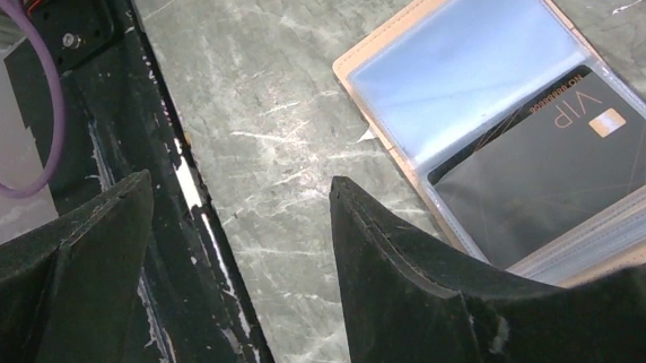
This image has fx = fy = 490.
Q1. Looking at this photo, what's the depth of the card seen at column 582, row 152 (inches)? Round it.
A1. 8 inches

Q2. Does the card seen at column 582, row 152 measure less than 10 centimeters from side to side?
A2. yes

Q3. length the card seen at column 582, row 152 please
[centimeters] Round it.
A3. 9 centimeters

